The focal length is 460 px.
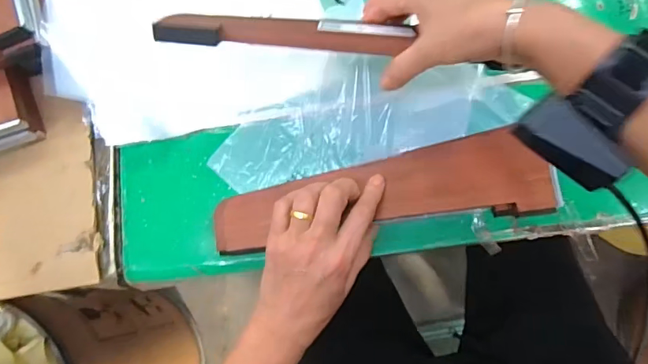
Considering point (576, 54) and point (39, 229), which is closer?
point (576, 54)

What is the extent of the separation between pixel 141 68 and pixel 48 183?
156 millimetres

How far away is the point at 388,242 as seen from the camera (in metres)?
0.459

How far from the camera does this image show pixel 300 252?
0.380 meters

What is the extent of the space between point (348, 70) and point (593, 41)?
216 mm

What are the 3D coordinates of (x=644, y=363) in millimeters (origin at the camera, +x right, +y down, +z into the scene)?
(576, 327, 824)

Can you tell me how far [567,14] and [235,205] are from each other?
1.011 ft

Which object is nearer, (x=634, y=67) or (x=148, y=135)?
(x=634, y=67)

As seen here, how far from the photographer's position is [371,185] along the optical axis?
0.408 metres

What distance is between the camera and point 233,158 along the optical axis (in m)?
0.473

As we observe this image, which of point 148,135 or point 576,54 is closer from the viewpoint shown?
point 576,54

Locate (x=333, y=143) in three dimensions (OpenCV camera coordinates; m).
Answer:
(0.010, -0.038, 0.461)

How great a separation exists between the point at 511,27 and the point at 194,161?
32.3cm

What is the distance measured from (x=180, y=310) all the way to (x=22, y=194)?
632 millimetres

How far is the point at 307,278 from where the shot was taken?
37.8 cm

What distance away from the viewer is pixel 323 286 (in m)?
0.379

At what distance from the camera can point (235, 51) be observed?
51.5 centimetres

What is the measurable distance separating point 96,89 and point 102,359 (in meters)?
0.465

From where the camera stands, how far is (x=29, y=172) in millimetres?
489

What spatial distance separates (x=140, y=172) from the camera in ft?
1.588

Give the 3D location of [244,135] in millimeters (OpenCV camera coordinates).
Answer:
(-82, -48, 475)
